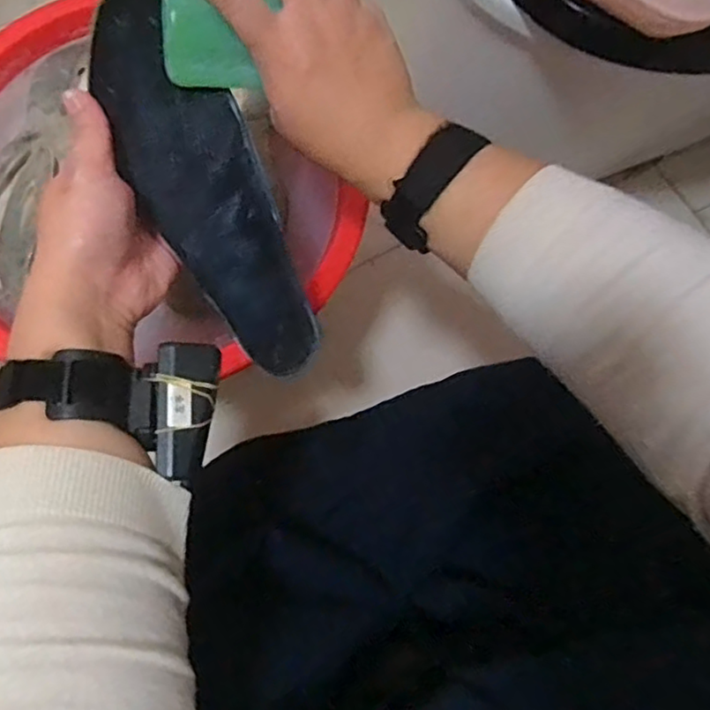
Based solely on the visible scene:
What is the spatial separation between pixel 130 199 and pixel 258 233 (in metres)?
0.086

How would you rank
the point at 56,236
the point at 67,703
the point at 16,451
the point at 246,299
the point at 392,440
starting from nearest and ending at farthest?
the point at 67,703 → the point at 16,451 → the point at 56,236 → the point at 246,299 → the point at 392,440

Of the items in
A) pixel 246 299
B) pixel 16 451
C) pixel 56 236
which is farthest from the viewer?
pixel 246 299

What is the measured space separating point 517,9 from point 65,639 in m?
0.546

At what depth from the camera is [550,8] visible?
20.41 inches

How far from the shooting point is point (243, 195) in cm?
37.1

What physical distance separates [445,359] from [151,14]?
59.7 cm

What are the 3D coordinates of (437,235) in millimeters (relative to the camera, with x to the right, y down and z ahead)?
(42, -66, 355)

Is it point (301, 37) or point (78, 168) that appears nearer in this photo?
point (78, 168)

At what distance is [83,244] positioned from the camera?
0.977 feet

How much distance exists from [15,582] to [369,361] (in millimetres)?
642

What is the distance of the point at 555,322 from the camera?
33.9 centimetres

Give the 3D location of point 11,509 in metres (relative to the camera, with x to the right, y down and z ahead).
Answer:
(-0.145, 0.065, 0.256)

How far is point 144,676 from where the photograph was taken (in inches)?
10.16

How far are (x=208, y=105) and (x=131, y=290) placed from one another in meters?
0.119

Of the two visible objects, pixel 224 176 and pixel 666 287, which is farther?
pixel 224 176

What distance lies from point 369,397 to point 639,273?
0.575 meters

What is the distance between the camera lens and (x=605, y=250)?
0.312 metres

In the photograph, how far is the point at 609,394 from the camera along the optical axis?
34.3cm

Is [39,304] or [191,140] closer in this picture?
[39,304]

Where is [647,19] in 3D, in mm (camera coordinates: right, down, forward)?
(202, -237, 474)

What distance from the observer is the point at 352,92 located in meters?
0.348

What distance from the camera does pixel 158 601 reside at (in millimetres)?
280
